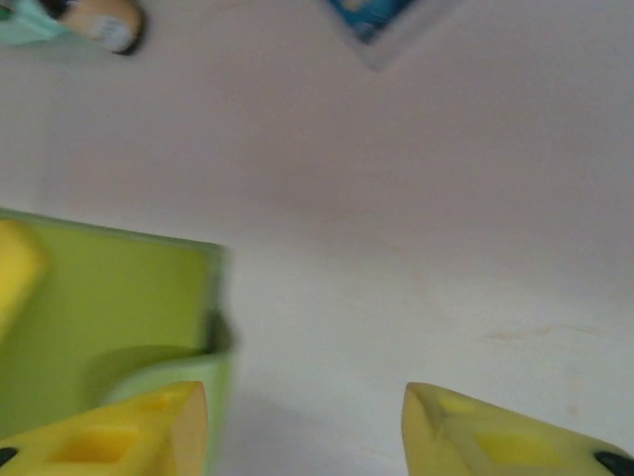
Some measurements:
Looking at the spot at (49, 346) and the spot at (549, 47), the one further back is the spot at (549, 47).
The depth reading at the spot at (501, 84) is 217mm.
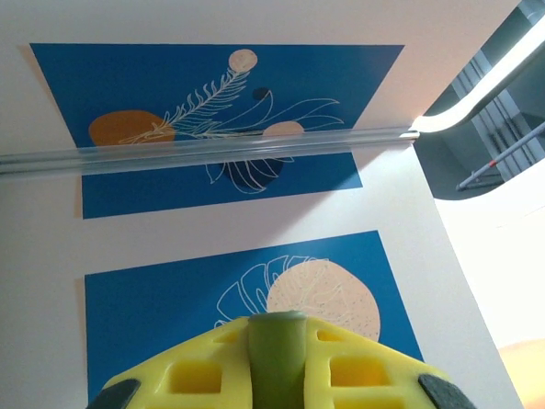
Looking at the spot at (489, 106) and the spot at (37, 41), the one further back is the spot at (489, 106).
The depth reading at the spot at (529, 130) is 2117mm.
